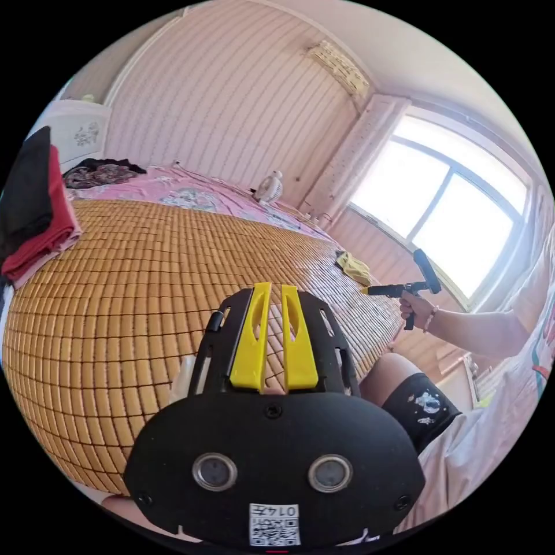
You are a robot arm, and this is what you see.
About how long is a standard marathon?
A standard marathon is about 42.2 kilometres long.

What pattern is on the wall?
Vertical stripes

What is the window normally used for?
It is used to let light and fresh air into a room.

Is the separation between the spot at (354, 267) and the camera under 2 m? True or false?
true

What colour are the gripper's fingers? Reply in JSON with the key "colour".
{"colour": "yellow"}

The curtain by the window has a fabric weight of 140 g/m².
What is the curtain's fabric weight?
The curtain's fabric weight is 140 g/m².

